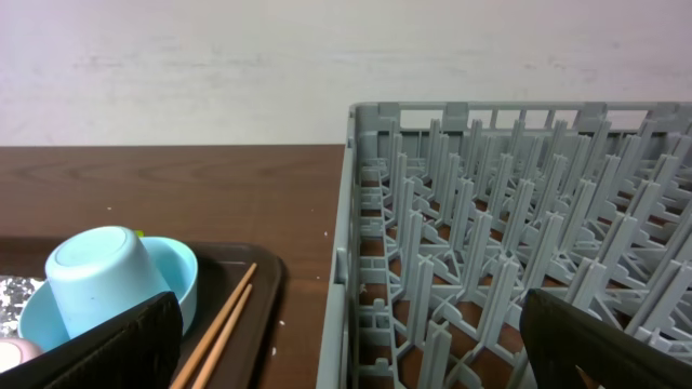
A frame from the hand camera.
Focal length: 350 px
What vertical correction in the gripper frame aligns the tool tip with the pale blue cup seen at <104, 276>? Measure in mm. 74 mm down
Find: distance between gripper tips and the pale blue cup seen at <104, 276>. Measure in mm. 208 mm
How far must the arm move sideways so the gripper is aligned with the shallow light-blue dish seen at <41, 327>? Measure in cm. 21.7 cm to the left
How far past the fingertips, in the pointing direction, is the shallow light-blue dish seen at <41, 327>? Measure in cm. 11.4 cm
